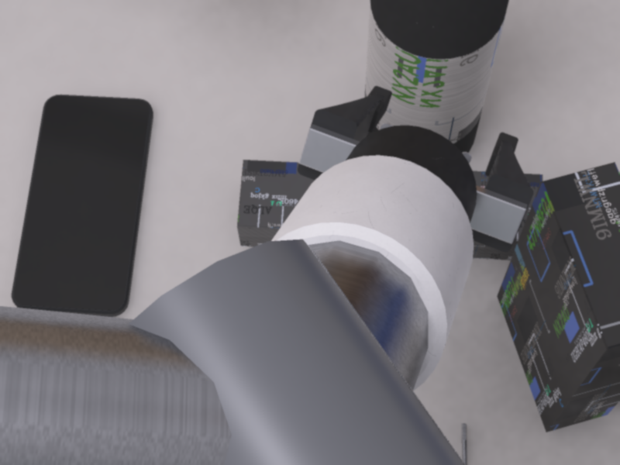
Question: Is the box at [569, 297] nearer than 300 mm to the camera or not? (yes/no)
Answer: No

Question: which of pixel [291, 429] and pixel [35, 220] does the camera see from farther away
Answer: Pixel [35, 220]

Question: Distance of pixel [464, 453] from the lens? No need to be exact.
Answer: 718 mm

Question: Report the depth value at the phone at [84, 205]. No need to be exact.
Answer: 782 mm

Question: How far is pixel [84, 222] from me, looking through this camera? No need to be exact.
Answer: 778 mm

